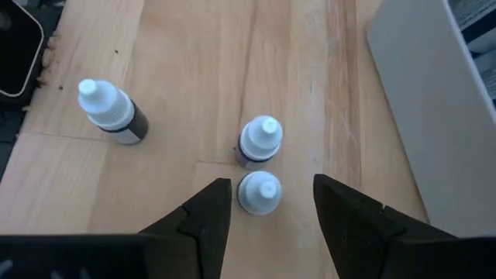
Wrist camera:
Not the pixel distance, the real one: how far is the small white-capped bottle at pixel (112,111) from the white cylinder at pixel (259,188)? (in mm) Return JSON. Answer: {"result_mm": 65}
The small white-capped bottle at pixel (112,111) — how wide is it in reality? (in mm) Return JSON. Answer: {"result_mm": 18}
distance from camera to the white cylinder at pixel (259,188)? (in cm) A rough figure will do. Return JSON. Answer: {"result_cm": 9}
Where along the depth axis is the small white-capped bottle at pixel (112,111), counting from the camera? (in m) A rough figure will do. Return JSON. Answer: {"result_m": 0.10}
